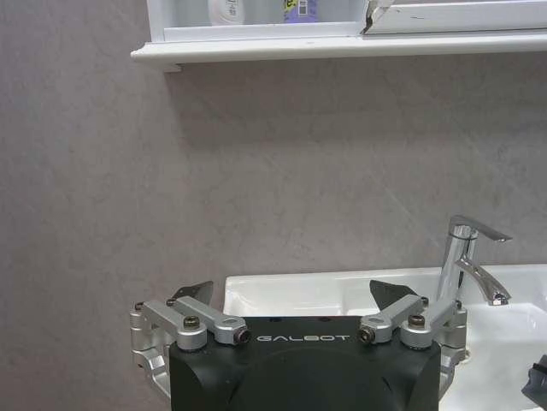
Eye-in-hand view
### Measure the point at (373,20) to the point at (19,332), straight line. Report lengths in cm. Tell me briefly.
About 84.7cm, straight-line.

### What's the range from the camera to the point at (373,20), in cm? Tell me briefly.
Around 41.9cm.

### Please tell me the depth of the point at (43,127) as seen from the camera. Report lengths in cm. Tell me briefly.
About 56.1cm from the camera.

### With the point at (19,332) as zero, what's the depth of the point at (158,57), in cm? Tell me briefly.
Just about -25.8cm.

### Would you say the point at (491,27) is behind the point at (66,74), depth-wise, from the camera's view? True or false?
False

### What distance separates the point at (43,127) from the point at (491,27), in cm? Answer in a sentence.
It's about 68.8cm.

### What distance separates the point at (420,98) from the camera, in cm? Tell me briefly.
Maybe 55.5cm.

